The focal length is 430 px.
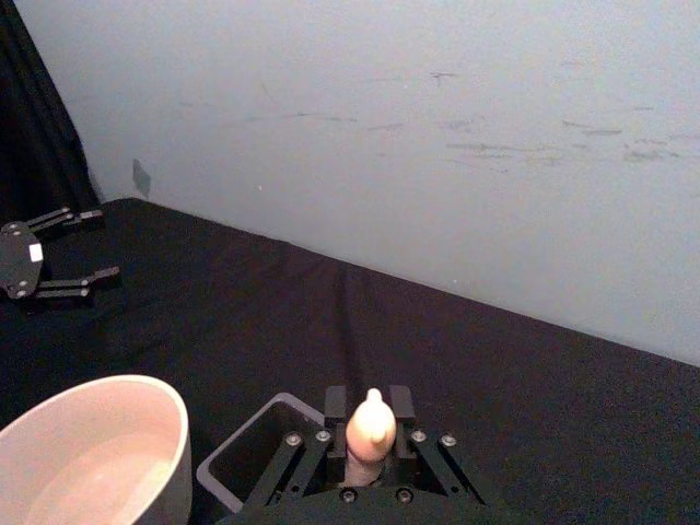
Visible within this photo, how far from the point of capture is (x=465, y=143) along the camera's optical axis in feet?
1.252

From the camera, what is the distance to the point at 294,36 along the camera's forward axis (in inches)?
17.26

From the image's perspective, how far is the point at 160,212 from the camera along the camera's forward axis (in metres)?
0.750

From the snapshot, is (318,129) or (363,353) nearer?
(363,353)

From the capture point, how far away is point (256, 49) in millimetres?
477

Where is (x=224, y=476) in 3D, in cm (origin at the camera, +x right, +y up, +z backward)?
(-5.4, -9.4, -18.8)

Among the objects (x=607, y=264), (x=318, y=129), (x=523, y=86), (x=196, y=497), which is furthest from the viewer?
(x=318, y=129)

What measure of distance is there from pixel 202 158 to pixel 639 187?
550 mm

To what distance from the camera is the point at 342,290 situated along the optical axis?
19.08 inches

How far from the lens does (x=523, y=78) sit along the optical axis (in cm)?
32.8

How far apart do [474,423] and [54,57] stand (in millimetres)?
917

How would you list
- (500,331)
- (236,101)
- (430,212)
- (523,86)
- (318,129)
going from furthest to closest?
1. (236,101)
2. (318,129)
3. (430,212)
4. (500,331)
5. (523,86)

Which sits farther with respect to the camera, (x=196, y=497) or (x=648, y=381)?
(x=648, y=381)

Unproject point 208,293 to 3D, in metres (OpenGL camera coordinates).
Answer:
(-0.166, -0.037, -0.512)

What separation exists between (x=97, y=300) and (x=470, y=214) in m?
0.452

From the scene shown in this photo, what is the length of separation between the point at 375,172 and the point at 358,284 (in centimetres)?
12.7

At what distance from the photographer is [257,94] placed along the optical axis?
1.672 ft

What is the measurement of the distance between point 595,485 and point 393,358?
0.569 ft

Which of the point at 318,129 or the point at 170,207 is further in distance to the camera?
the point at 170,207

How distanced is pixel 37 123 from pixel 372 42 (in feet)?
2.491

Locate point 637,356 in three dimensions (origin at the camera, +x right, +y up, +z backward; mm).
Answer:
(241, -78, -355)

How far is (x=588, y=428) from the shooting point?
0.304m

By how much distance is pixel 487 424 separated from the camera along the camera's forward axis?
1.040ft
